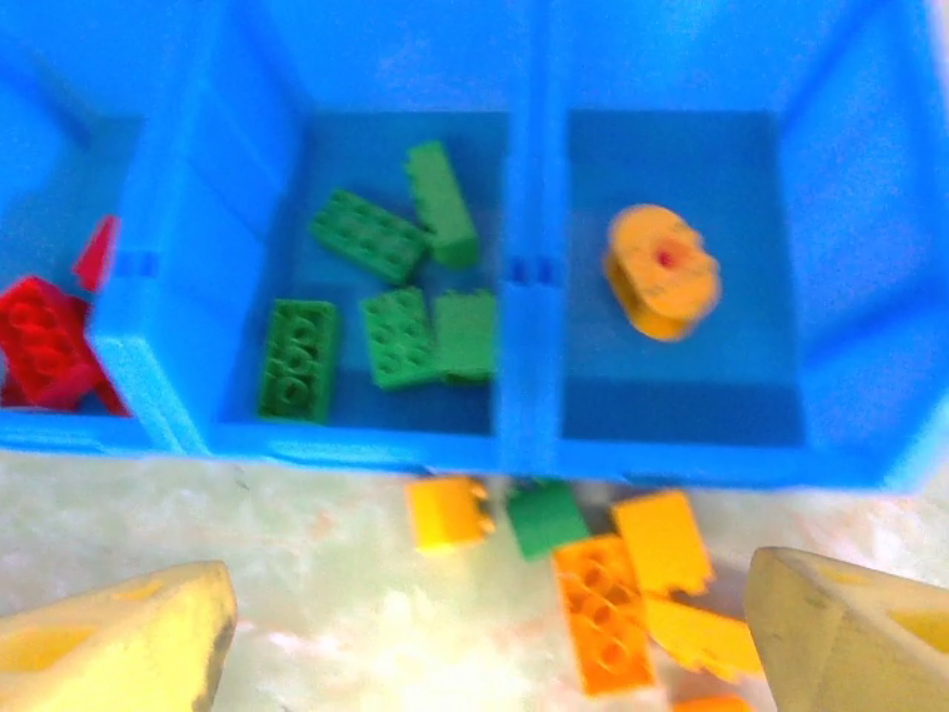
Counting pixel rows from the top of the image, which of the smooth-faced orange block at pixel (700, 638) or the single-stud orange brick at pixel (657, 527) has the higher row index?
the smooth-faced orange block

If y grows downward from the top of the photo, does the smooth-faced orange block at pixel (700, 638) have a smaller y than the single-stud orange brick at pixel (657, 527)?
no

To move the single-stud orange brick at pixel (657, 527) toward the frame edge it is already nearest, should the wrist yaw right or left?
left

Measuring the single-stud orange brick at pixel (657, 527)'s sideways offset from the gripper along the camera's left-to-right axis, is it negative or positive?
positive

